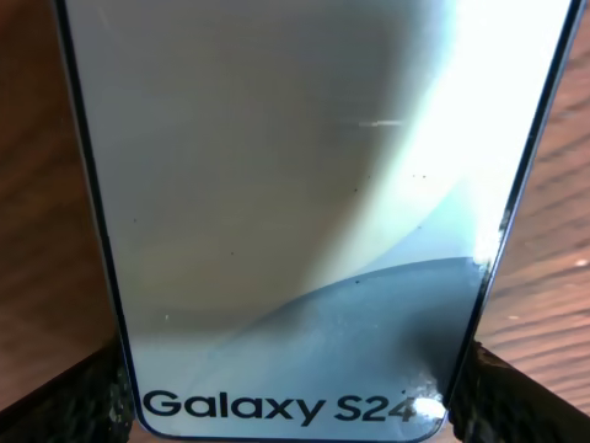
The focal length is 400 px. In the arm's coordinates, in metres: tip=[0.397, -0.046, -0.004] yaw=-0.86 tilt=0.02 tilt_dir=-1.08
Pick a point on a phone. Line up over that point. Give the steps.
Phone: at (299, 185)
Spot straight below the gripper: (295, 364)
Gap right in the image ~ 0.000 m
Gap up in the image ~ 0.049 m
Image right, in the arm's axes = (cos(yaw), sin(yaw)) = (cos(-0.86), sin(-0.86)) = (0.652, -0.758)
Image up, in the arm's axes = (-sin(yaw), cos(yaw)) = (0.758, 0.652)
Move = gap right * image right + gap up * image up = 0.000 * (0.652, -0.758) + 0.049 * (0.758, 0.652) = (0.037, 0.032) m
New position = tip + move = (0.397, -0.046) + (0.037, 0.032) = (0.434, -0.014) m
Length of the move = sqrt(0.037**2 + 0.032**2) = 0.049 m
Lined up already (within 0.02 m)? 0.049 >= 0.02, so no
